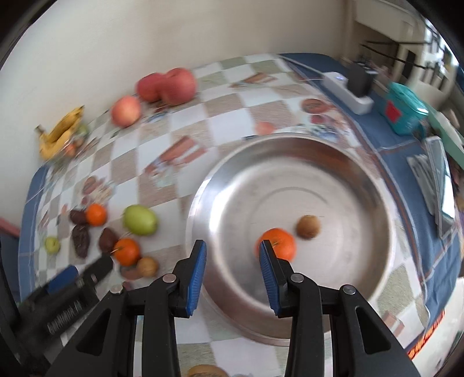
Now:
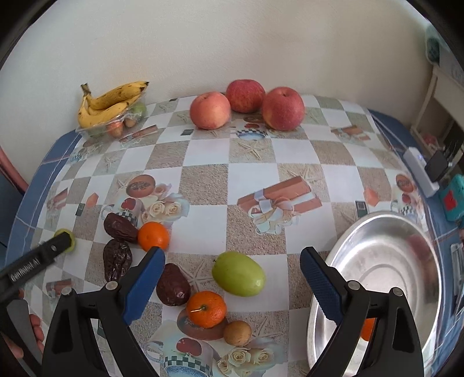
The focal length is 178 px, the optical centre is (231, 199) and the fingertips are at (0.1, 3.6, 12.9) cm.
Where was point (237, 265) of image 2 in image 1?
[132, 212]
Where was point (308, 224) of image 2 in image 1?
[194, 169]
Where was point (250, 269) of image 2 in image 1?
[140, 212]
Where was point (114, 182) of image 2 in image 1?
[74, 190]
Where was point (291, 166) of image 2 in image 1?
[181, 129]
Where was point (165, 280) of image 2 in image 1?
[101, 238]
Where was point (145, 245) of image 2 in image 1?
[91, 220]
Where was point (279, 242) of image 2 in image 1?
[173, 190]
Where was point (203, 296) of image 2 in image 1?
[121, 241]
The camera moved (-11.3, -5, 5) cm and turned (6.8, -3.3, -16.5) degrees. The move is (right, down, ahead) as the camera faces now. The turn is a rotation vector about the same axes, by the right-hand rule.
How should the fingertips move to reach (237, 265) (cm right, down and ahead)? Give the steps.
Match in image 1: (132, 212)
Lens distortion: too large to triangulate
Estimated depth ≈ 13.9 cm
Right of the camera ≈ 0.5 cm
Down from the camera ≈ 5.4 cm
From the fingertips = (right, down, depth) − fingertips = (0.5, 5.4, 13.9) − (0.1, 3.6, 12.9) = (0.4, 1.8, 1.0) cm
Between the fingers? no
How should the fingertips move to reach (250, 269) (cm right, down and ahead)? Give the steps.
Match in image 1: (140, 212)
Lens distortion: too large to triangulate
Estimated depth ≈ 13.9 cm
Right of the camera ≈ 1.6 cm
Down from the camera ≈ 5.8 cm
From the fingertips = (right, down, depth) − fingertips = (1.6, 5.8, 13.9) − (0.1, 3.6, 12.9) = (1.5, 2.2, 1.0) cm
Between the fingers? no
